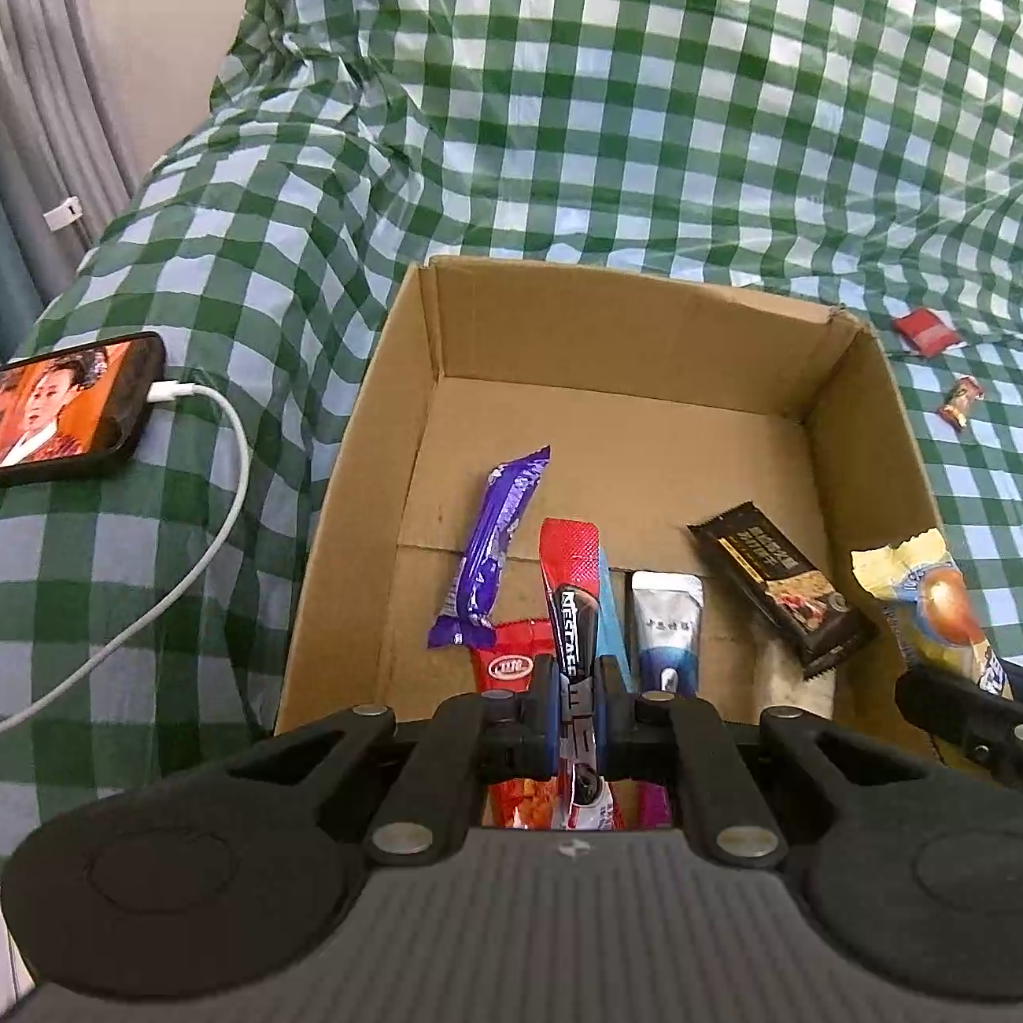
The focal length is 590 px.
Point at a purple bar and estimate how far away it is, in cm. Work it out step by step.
Location: (493, 566)
Edge pixels: (459, 646), (514, 459)
Span in pixels = sqrt((514 - 459)^2 + (646 - 459)^2) = 195 px
Actual span: about 10.5 cm
Depth = focal length * actual span / span in pixels = 590 * 10.5 / 195 = 31.8 cm
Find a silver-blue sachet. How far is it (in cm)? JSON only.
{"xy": [666, 629], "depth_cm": 30.9}
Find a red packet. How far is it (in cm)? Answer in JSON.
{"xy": [922, 330], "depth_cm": 50.1}
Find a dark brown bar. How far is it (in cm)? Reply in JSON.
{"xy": [784, 590], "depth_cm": 29.6}
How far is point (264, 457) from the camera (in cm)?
29.7
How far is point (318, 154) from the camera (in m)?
0.362
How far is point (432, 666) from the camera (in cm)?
29.6
